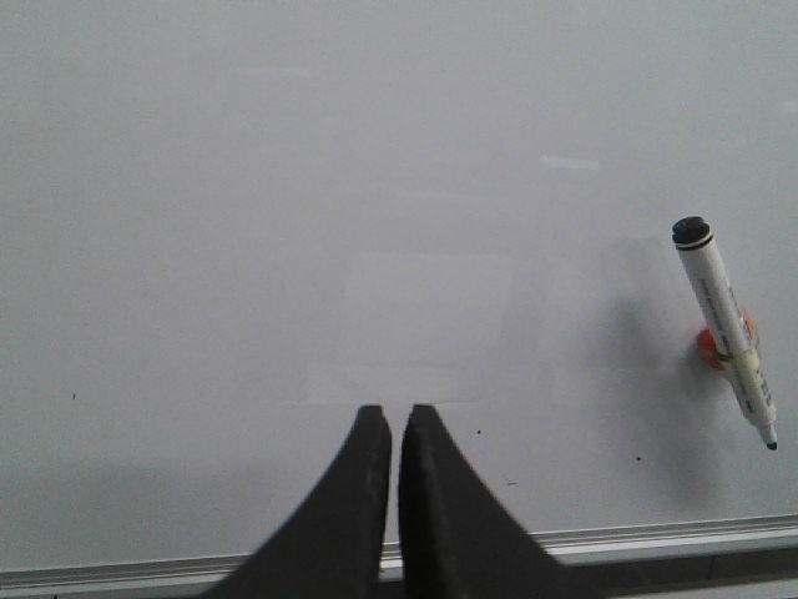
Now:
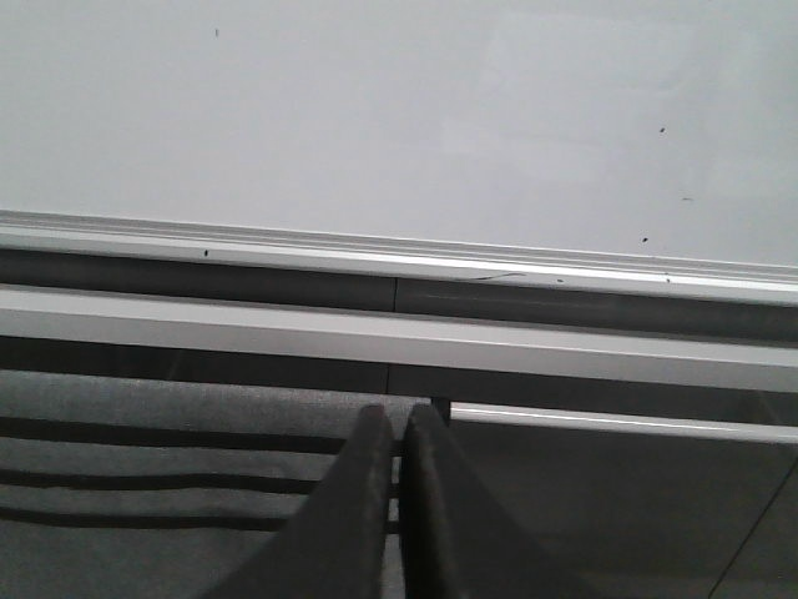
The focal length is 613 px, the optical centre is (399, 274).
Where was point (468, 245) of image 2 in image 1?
hidden
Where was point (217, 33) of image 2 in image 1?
[79, 395]
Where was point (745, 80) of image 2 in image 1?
[539, 390]
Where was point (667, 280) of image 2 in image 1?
hidden
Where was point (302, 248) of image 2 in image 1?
[165, 579]
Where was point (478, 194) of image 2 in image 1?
hidden
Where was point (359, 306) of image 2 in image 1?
out of view
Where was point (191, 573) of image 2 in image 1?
out of view
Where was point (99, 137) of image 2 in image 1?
out of view
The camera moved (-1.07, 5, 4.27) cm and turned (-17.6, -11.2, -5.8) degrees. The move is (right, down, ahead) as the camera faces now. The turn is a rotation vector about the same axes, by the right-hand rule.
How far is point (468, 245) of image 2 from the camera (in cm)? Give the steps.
In image 1: hidden, so can't triangulate
Depth by eye ≈ 29.1 cm
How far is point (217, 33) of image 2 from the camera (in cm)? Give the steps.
In image 1: (79, 395)
Lens distortion: small
With the camera's turn undone = (79, 395) rotated by (17.6, 11.2, 5.8) degrees = (220, 178)
Parallax in y = 178 − 33 = 145 px
Pixels from centre = 178 − 274 = -96 px
Depth = (focal length × move down − pixels from centre × move ahead) / parallax = (613 × 5 − (-96) × 4.27) / 145 = (3065 − (-409.92)) / 145 = 3474.92 / 145 = 24.0 cm
